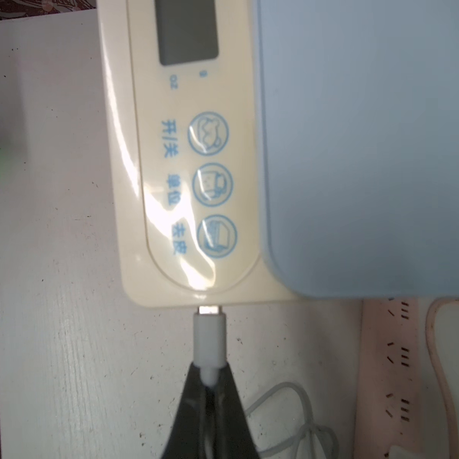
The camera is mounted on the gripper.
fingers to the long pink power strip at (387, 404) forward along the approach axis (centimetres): 7.9
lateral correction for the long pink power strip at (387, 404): right
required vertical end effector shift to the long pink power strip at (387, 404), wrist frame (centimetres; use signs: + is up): -14.8
